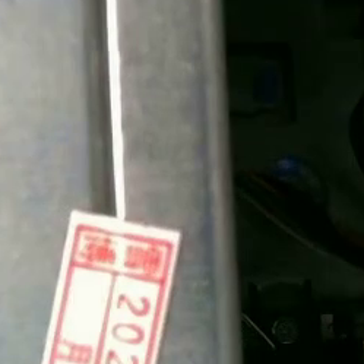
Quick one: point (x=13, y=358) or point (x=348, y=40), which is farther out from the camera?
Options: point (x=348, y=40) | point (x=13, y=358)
point (x=348, y=40)
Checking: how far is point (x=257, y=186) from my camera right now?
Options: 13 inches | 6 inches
6 inches
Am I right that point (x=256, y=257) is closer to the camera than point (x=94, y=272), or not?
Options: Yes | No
No
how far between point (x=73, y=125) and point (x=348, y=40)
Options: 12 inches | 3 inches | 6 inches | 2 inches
6 inches
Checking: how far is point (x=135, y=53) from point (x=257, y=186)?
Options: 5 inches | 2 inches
5 inches
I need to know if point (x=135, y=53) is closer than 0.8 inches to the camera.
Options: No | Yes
No
